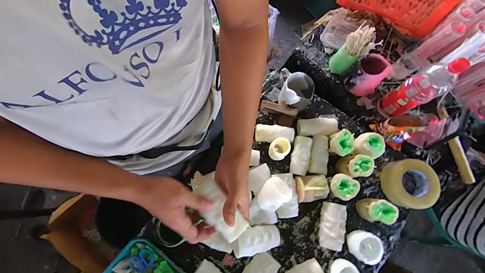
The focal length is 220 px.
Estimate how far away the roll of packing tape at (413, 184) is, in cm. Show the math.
Edge pixels: (380, 184), (440, 184)
Real span ≈ 17.4 cm
Span in pixels = 440 - 380 = 60 px
Depth = focal length * real span / span in pixels = 220 * 17.4 / 60 = 63.8 cm
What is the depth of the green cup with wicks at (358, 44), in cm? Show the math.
Edge pixels: (328, 66), (375, 31)
Real span ≈ 18.3 cm
Span in pixels = sqrt((375 - 328)^2 + (66 - 31)^2) = 59 px
Depth = focal length * real span / span in pixels = 220 * 18.3 / 59 = 68.2 cm
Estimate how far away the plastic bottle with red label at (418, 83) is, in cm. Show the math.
Edge pixels: (379, 108), (470, 63)
Real span ≈ 27.8 cm
Span in pixels = sqrt((470 - 379)^2 + (108 - 63)^2) = 102 px
Depth = focal length * real span / span in pixels = 220 * 27.8 / 102 = 60.0 cm
